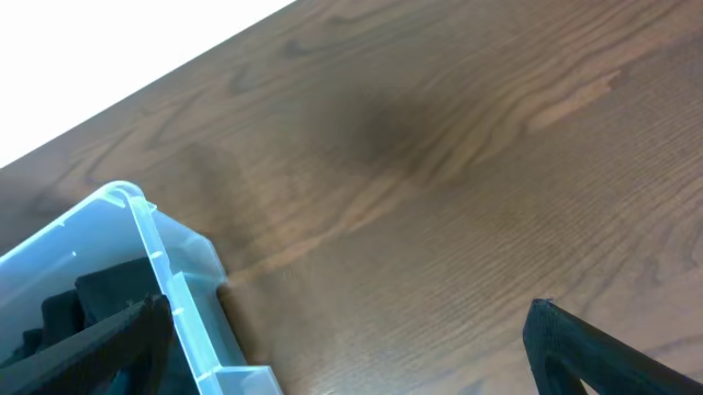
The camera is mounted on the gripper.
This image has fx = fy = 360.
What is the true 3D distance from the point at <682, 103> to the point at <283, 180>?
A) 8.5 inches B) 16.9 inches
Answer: B)
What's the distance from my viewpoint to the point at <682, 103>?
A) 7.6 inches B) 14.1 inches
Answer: B)
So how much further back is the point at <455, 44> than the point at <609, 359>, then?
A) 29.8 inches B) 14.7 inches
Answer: B)
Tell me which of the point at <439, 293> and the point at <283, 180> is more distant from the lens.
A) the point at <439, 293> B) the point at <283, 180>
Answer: B)
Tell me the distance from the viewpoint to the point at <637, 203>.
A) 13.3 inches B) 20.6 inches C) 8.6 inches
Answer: A)
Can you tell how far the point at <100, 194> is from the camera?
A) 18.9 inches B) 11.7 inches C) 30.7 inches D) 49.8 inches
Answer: B)
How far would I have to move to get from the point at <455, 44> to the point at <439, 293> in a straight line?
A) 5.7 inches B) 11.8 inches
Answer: B)
